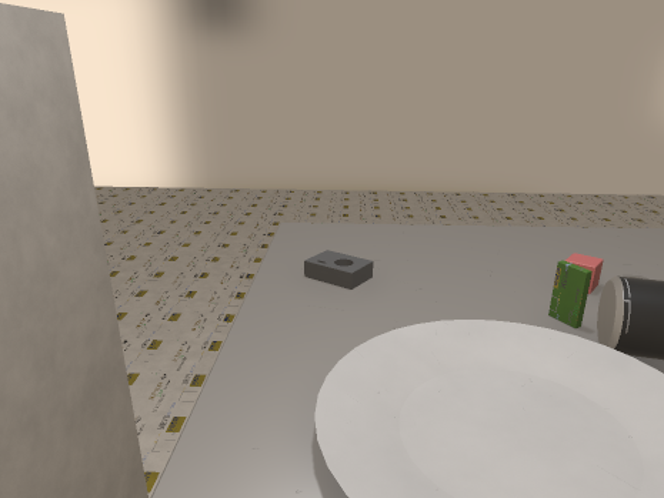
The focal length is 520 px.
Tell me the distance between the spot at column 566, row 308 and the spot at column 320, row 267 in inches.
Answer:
10.2
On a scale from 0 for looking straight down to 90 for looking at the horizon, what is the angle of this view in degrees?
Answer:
71
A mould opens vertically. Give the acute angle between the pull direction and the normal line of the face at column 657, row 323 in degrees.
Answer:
71
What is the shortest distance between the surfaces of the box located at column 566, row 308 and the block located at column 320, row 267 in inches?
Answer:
7.7
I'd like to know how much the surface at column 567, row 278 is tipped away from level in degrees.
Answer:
90
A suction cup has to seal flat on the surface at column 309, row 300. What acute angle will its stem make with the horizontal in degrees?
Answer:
90
